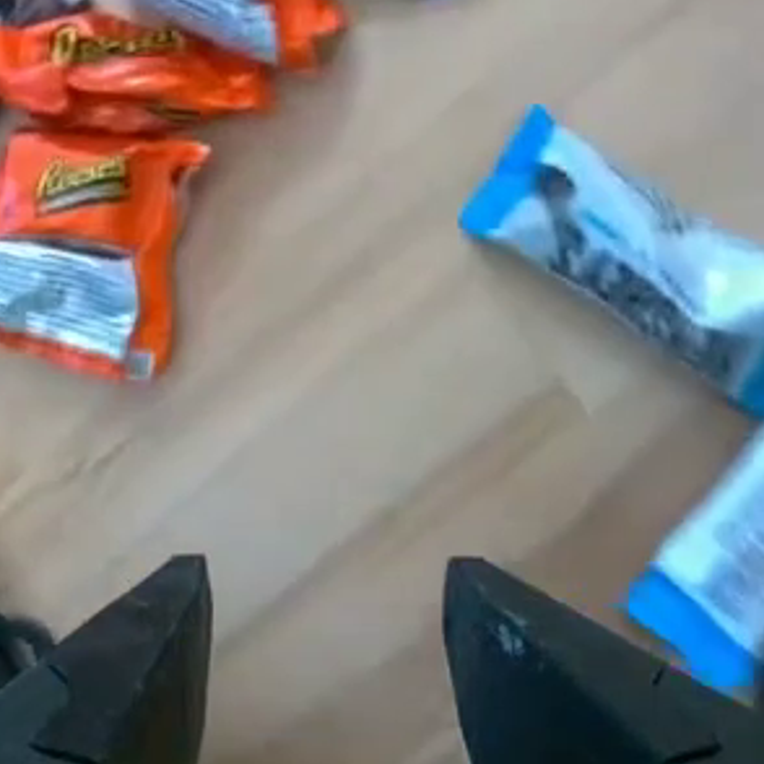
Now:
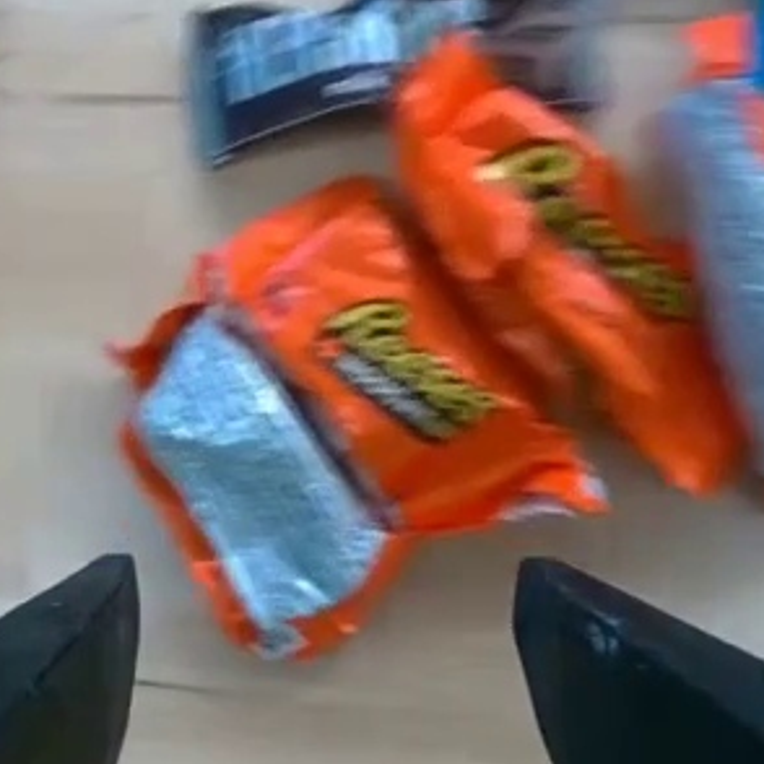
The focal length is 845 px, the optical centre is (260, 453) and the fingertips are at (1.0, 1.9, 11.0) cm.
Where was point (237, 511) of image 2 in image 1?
[62, 313]
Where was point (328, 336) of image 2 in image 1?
[40, 200]
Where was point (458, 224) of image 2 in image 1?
[37, 96]
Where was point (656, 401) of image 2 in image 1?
[190, 85]
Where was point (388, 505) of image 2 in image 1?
[125, 248]
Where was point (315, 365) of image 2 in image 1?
[44, 217]
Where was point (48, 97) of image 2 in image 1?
out of view
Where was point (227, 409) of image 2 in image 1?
[17, 274]
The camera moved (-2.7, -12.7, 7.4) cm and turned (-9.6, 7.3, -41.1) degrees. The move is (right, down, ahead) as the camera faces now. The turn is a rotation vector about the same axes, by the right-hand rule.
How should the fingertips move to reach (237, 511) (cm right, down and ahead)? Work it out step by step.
Match in image 1: (62, 313)
Lens distortion: small
With the camera's turn undone = (62, 313) rotated by (9.6, -7.3, 41.1) degrees = (146, 22)
Disparity in y = 22 - 511 = -489 px
Pixels from centre = 22 - 453 = -431 px
Depth = (focal length * move down - pixels from centre * move ahead) / disparity = (845 * (-12.7) - (-431) * 7.4) / (-489) = (-10731.5 - (-3189.4)) / (-489) = -7542.1 / (-489) = 15.4 cm
Right of the camera = (x - centre x) * depth / focal length = (237 - 260) * 15.4 / 845 = -0.4 cm
Down from the camera = (y - centre y) * depth / focal length = (511 - 453) * 15.4 / 845 = 1.1 cm
Offset = (right, down, depth) - fingertips = (-0.4, 1.1, 15.4) - (1.0, 1.9, 11.0) = (-1.4, -0.8, 4.4) cm
Would closing now pinch that exact spot? no
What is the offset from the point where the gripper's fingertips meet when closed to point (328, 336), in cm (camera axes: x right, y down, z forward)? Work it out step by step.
Match in image 1: (40, 200)
Lens distortion: small
With the camera's turn undone = (40, 200) rotated by (9.6, -7.3, 41.1) degrees = (209, -96)
Disparity in y = -96 - 336 = -432 px
Pixels from centre = -96 - 453 = -549 px
Depth = (focal length * move down - pixels from centre * move ahead) / disparity = (845 * (-12.7) - (-549) * 7.4) / (-432) = (-10731.5 - (-4062.6)) / (-432) = -6668.9 / (-432) = 15.4 cm
Right of the camera = (x - centre x) * depth / focal length = (328 - 260) * 15.4 / 845 = 1.2 cm
Down from the camera = (y - centre y) * depth / focal length = (336 - 453) * 15.4 / 845 = -2.1 cm
Offset = (right, down, depth) - fingertips = (1.2, -2.1, 15.4) - (1.0, 1.9, 11.0) = (0.2, -4.0, 4.4) cm
Would closing now pinch that exact spot? no
